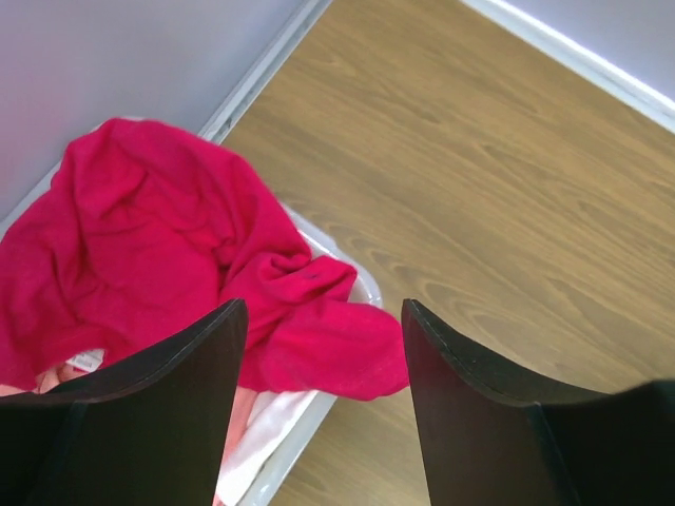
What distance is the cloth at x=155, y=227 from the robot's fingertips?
24 centimeters

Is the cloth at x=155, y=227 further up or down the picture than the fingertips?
up

